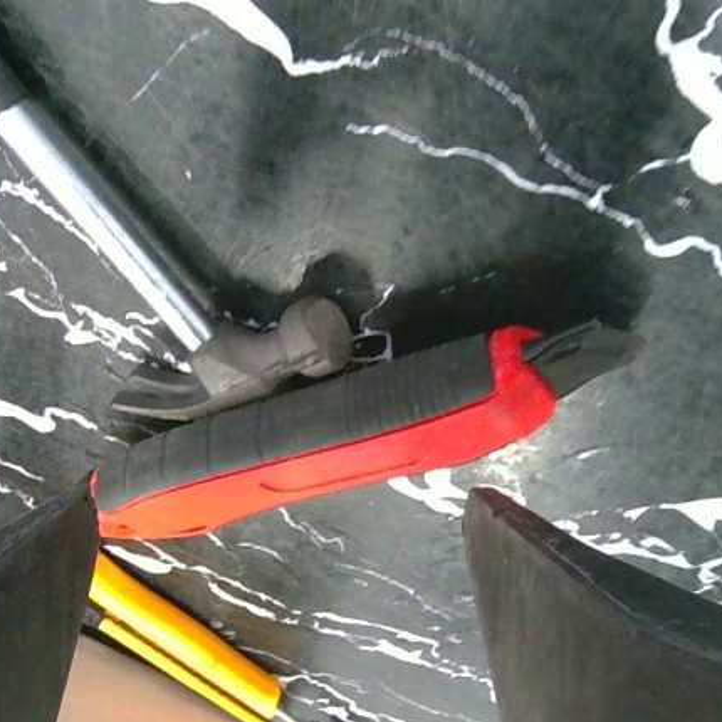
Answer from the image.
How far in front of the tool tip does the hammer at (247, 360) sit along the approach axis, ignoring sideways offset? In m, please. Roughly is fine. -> 0.04
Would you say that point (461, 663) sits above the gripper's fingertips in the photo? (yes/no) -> No.
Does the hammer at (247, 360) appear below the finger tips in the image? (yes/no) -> No.
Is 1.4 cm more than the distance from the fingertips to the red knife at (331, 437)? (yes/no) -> No.
